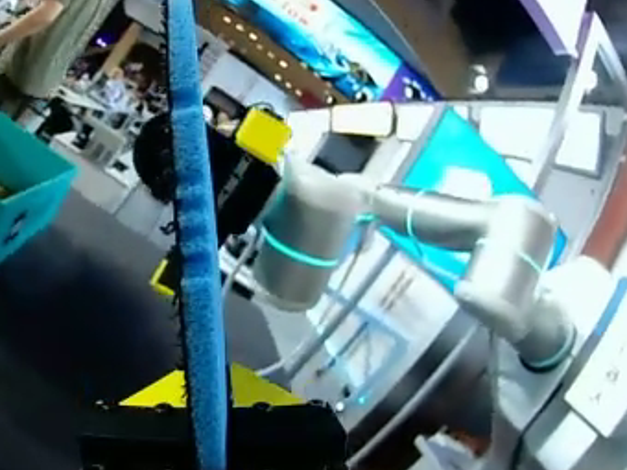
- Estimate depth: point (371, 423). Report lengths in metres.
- About 2.146 m
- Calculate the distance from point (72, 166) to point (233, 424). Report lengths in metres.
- About 0.760 m
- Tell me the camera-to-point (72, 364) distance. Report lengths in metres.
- About 0.419 m
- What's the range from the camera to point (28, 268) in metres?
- About 0.502 m
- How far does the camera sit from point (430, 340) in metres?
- About 2.115 m
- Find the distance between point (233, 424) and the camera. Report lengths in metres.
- About 0.077 m
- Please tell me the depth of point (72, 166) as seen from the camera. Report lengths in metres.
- About 0.659 m
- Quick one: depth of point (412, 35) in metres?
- About 5.615 m
